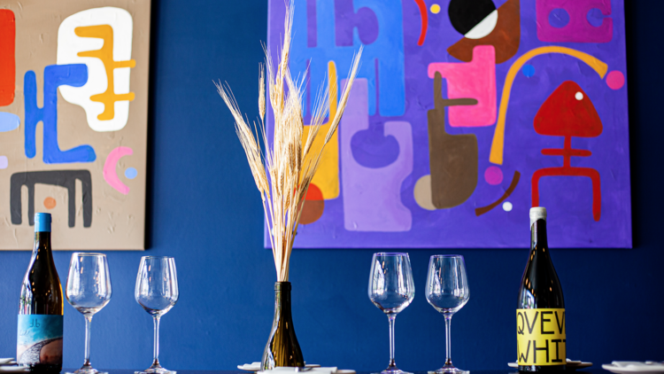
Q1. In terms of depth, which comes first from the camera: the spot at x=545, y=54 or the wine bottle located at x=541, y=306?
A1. the wine bottle located at x=541, y=306

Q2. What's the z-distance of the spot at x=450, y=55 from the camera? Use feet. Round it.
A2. approximately 7 feet

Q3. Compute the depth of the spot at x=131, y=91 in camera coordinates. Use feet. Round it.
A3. approximately 7 feet

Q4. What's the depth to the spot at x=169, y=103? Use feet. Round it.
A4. approximately 7 feet

